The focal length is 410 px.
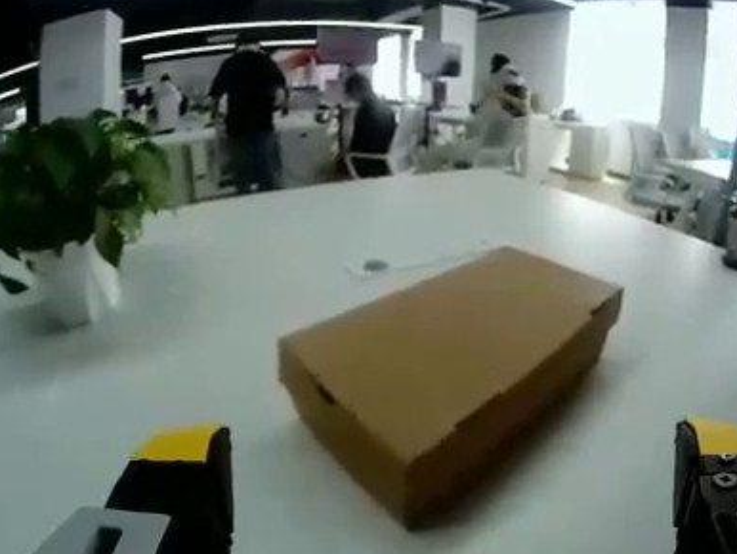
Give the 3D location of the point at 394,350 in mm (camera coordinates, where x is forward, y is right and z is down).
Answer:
(296, 18, 54)

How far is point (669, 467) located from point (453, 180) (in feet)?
3.452

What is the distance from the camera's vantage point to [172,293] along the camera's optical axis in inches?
22.91

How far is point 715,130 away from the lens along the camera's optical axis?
10.193 ft

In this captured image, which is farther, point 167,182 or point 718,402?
point 167,182

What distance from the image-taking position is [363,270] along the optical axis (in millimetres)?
634

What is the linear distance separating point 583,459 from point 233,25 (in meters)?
6.892

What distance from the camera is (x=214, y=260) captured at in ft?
2.271

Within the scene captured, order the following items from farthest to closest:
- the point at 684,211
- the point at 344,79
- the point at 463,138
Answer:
the point at 463,138
the point at 344,79
the point at 684,211

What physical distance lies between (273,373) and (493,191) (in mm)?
845

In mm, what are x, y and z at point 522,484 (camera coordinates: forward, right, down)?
(268, 111, 164)

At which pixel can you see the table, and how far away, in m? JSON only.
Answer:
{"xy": [631, 541], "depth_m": 0.195}

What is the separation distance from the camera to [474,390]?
0.251 meters

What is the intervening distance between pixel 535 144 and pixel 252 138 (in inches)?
120.56

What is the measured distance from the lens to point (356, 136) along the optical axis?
2736 millimetres

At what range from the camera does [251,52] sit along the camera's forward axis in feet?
7.814

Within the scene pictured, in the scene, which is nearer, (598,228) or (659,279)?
(659,279)

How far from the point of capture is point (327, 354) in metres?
0.295

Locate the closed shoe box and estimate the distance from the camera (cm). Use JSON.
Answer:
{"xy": [449, 369], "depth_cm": 27.1}

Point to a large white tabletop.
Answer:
(0, 426)
